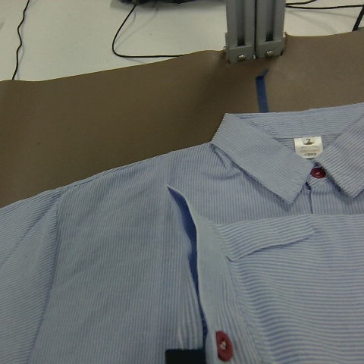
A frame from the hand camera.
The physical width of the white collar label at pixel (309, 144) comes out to 2.7 cm.
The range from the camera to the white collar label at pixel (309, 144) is 35.5 cm.
